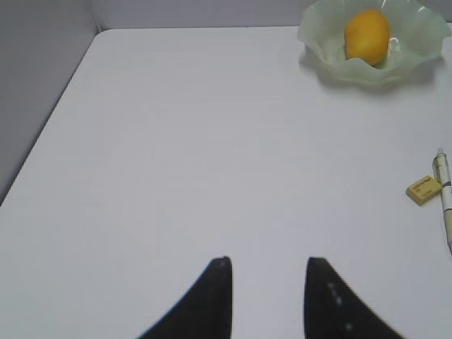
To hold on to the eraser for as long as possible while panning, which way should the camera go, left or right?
Right
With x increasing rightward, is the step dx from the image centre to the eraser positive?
Yes
